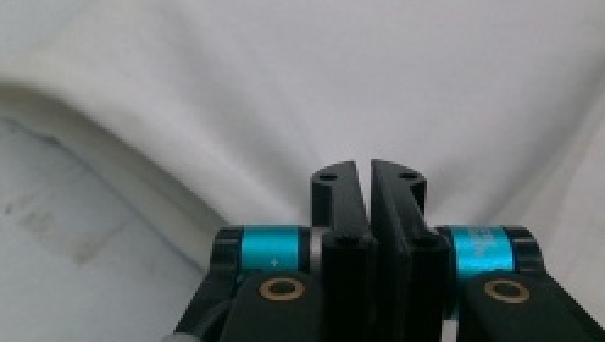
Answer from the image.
Prompt: How far is the surface at (325, 265) from me, looking through this camera? Reply in plain English.
Response: Roughly 3.2 in from the viewpoint.

Prompt: is the surface at (415, 50) behind the surface at (174, 103) depth-wise
Yes or no?
Response: Yes.

Prompt: Find the depth of the surface at (494, 216). Reply in plain English.
Response: 6.3 in from the camera.

